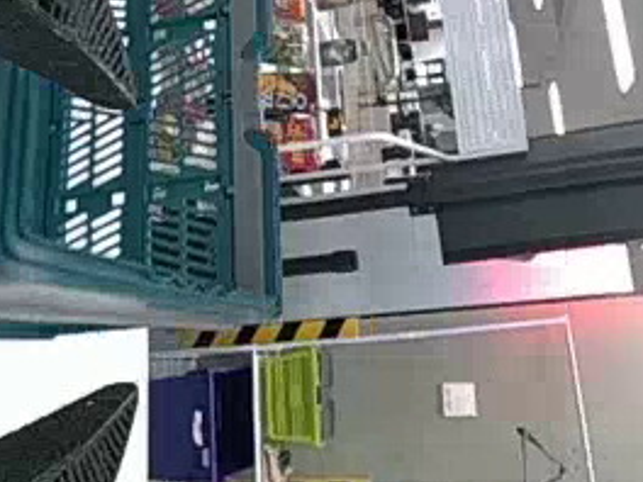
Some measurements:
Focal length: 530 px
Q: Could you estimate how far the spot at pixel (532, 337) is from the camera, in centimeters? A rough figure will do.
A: About 201 cm.
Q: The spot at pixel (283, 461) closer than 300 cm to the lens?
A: Yes.
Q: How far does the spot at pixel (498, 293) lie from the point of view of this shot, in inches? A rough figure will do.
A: About 82 in.
